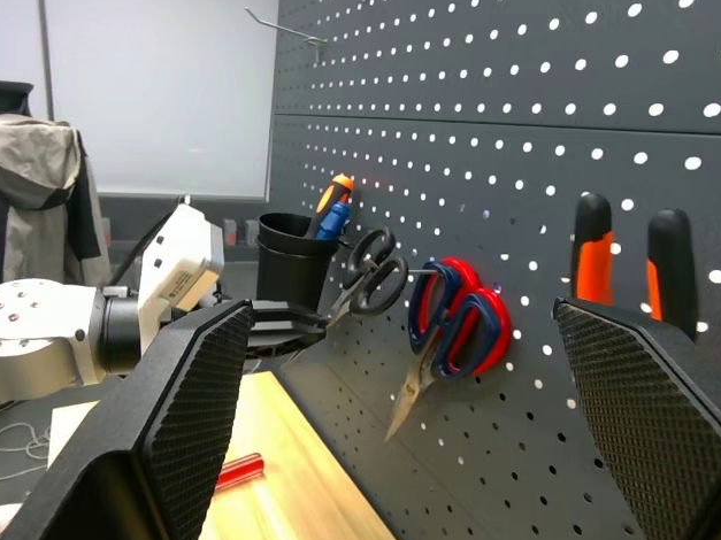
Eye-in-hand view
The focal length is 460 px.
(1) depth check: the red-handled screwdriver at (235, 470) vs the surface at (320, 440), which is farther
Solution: the surface at (320, 440)
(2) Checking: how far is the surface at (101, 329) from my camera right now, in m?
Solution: roughly 0.261 metres
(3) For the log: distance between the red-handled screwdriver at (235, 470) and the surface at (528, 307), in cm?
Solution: roughly 36.1 centimetres
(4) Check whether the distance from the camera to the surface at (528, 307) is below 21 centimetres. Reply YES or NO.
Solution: NO
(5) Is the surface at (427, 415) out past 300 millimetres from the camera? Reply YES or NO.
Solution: YES
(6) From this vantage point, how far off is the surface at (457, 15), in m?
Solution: roughly 0.321 metres
